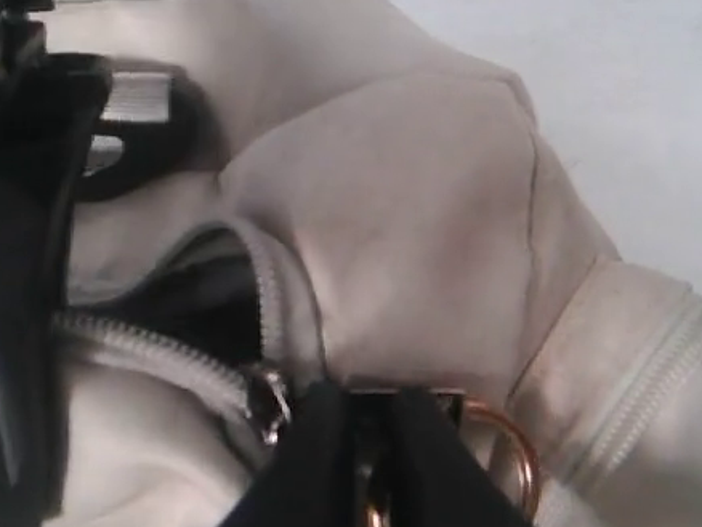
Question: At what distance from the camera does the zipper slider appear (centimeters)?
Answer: 12.5

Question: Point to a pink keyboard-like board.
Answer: not in the image

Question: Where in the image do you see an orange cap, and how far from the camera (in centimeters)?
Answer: not in this picture

